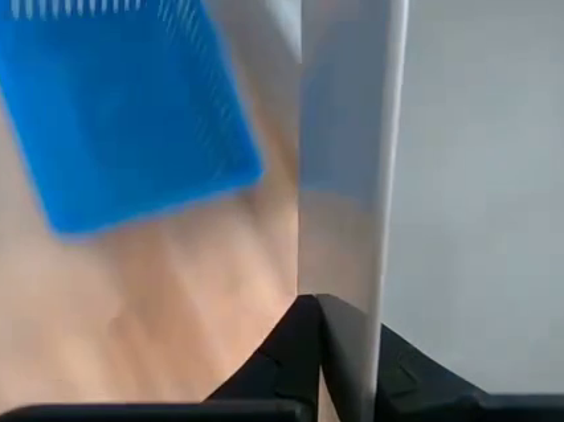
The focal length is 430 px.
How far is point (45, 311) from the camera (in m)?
0.243
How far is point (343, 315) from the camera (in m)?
0.088
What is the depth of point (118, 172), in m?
0.270
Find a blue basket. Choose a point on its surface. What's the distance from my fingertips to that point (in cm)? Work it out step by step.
Where the fingertips would meet: pixel (322, 312), depth ≈ 10.9 cm
Blue basket: pixel (117, 81), depth ≈ 27.8 cm
Forward = object depth - fingertip depth = 27.8 - 10.9 = 16.9 cm
Right of the fingertips ≈ -11.7 cm
Down from the fingertips ≈ -12.2 cm
Straight-line distance = sqrt(forward^2 + right^2 + down^2) = sqrt(16.9^2 + (-11.7)^2 + (-12.2)^2) = 23.9 cm
